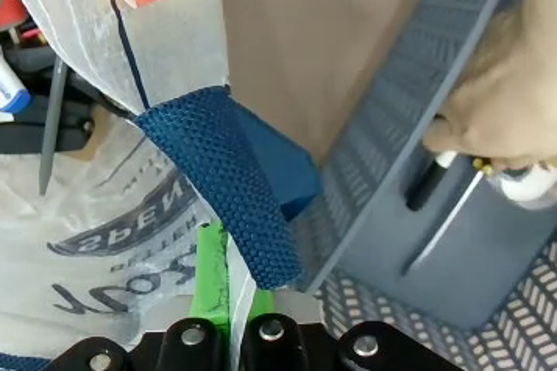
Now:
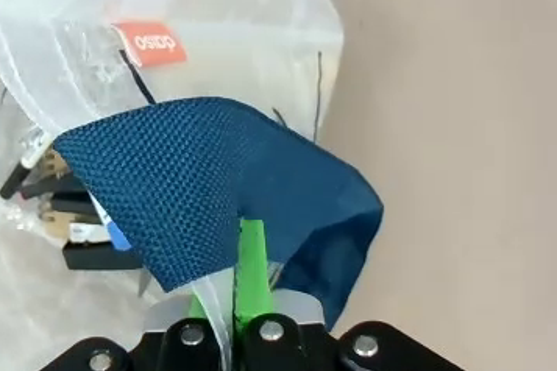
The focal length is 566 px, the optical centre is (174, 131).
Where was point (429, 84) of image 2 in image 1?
out of view
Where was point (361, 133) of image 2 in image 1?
out of view
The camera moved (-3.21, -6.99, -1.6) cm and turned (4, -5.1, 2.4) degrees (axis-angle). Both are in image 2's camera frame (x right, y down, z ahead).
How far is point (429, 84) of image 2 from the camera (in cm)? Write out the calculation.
Same point in image 1: out of view, so can't triangulate
Depth ≈ 36.4 cm
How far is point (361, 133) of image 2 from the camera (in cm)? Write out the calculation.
Same point in image 1: out of view, so can't triangulate
Depth ≈ 37.7 cm
